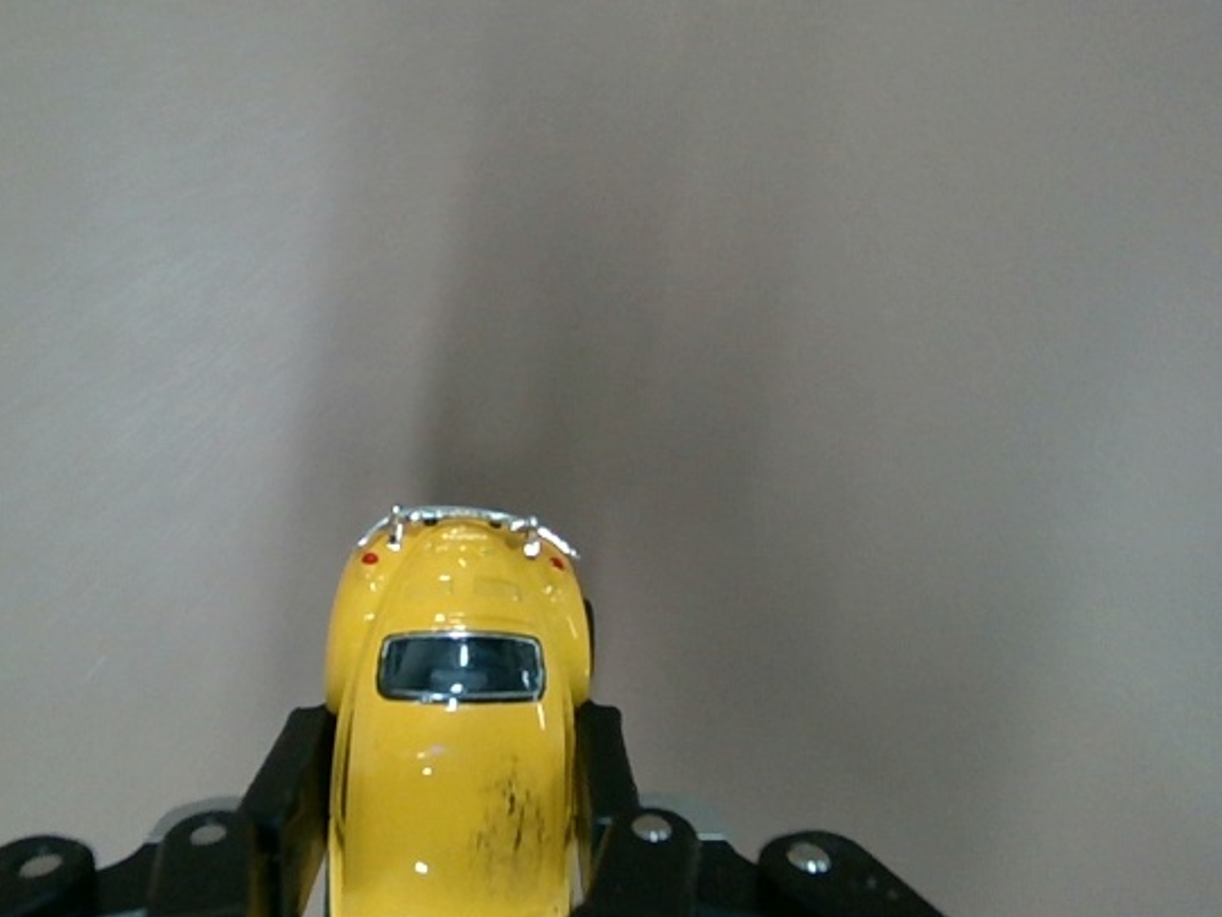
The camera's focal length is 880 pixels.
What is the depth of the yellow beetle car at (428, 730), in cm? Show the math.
Real size ≈ 3.6 cm
Edge pixels: (337, 730), (572, 732)
Size in pixels = √((572 - 337)² + (732 - 730)²) = 235 px
Depth = focal length · real size / size in pixels = 880 · 3.6 / 235 = 13.5 cm
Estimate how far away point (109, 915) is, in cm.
10.6
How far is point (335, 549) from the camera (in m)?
0.250
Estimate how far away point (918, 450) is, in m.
0.274
